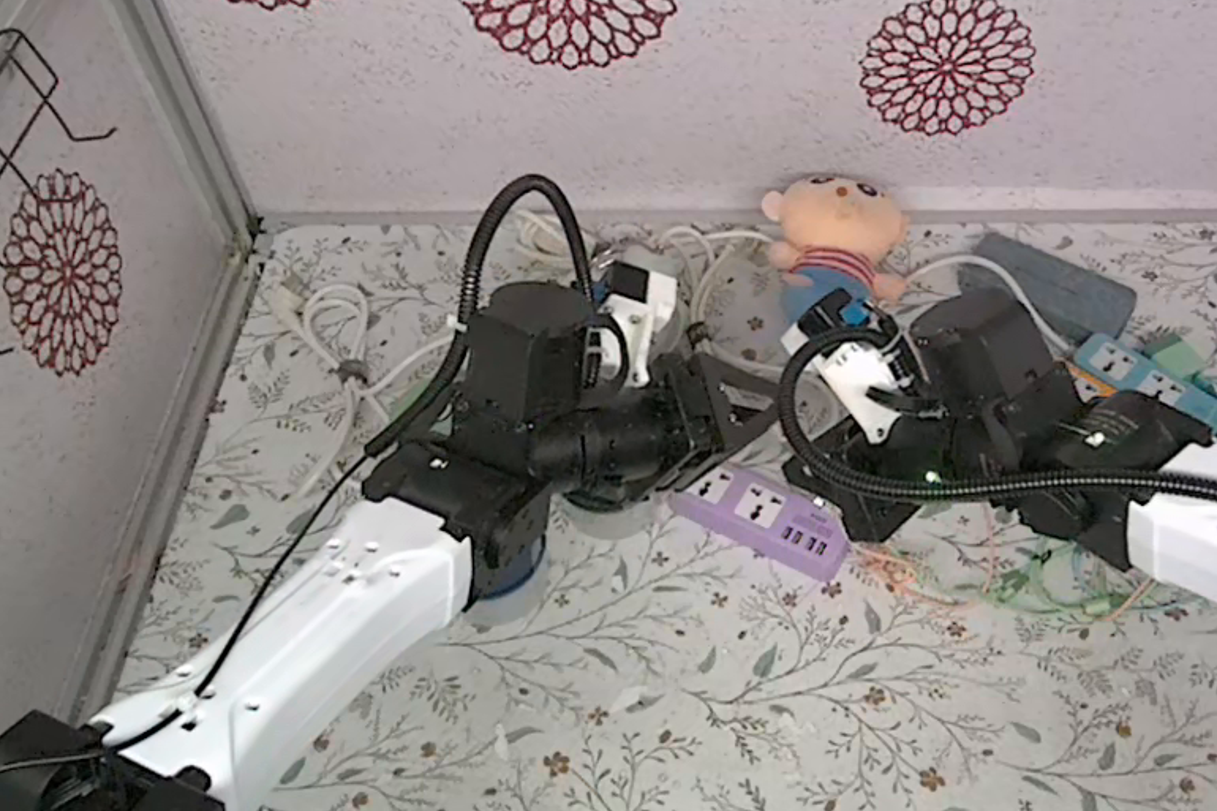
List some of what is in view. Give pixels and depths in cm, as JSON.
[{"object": "green usb charging cable", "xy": [1015, 592], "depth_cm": 96.5}, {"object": "plush boy doll", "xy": [846, 223], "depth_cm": 112.6}]
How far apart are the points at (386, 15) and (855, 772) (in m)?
0.776
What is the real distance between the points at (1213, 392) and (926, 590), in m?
0.341
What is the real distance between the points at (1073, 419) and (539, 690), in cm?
49.4
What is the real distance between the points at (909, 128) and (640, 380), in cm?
58.9
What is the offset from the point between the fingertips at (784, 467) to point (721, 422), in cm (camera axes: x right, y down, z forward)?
-4.1, -3.7, -9.1
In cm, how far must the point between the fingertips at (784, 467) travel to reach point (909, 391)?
12.9
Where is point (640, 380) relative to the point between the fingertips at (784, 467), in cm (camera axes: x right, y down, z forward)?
-9.1, -6.3, -7.8
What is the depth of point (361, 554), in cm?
55.5
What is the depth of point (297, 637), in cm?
50.4
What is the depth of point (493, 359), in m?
0.626
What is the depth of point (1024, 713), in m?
0.904
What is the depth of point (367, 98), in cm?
116.1
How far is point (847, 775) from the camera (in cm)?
87.6
